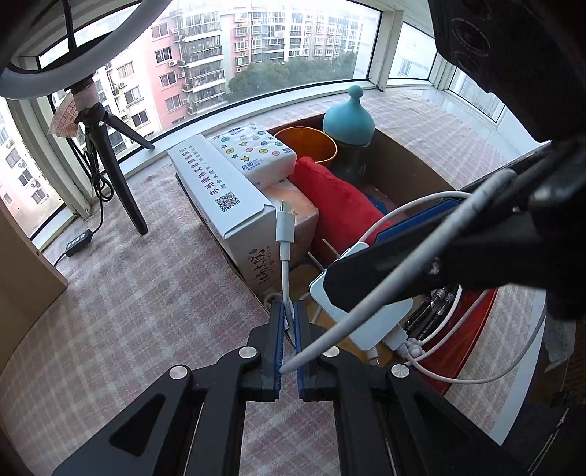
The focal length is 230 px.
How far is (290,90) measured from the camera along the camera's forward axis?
0.46 metres

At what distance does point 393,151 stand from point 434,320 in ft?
0.72

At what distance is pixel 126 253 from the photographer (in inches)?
9.68

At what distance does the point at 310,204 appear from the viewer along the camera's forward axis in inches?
7.28

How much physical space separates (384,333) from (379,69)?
31.68 inches

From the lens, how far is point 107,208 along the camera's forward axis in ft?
0.93

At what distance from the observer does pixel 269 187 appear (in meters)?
0.19

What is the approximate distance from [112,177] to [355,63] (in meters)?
0.72

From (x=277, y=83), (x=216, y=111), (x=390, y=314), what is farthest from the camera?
(x=277, y=83)

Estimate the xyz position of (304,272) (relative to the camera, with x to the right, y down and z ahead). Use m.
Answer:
(0.016, 0.025, 0.236)

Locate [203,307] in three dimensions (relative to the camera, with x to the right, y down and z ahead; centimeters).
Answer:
(-9.1, 6.2, 22.2)

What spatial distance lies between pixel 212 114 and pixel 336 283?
0.46 metres

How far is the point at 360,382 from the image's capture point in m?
0.06

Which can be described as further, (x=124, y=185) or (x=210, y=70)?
(x=210, y=70)

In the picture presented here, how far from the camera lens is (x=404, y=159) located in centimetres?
25.1

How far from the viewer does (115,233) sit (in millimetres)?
261

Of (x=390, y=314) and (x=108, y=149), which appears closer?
(x=390, y=314)

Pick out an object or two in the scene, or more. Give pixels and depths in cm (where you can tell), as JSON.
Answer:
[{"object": "pink checked cloth", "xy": [121, 293], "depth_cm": 21.9}, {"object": "white cable", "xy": [284, 271]}, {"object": "black tripod", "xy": [117, 183], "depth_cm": 21.2}]
